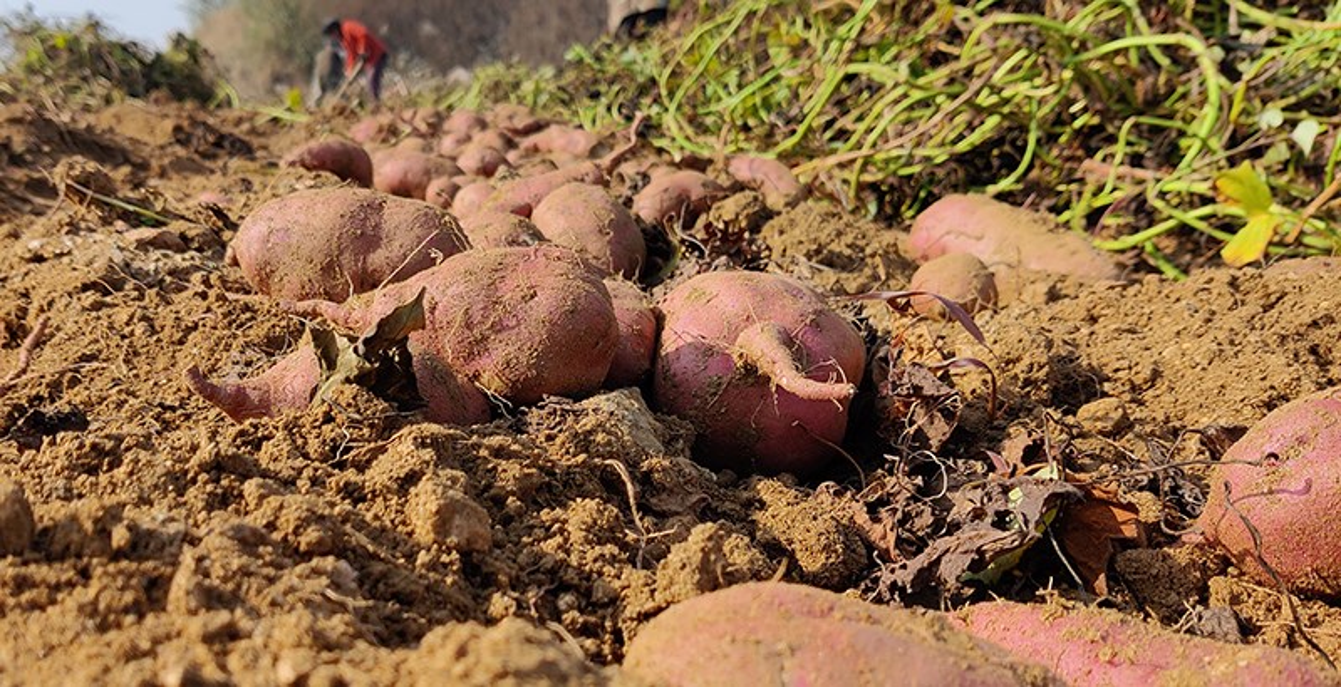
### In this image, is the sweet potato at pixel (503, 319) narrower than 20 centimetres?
yes

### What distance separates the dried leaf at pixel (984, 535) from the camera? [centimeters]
57.3

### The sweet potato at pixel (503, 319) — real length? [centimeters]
15.3

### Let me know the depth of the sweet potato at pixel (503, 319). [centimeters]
63.7

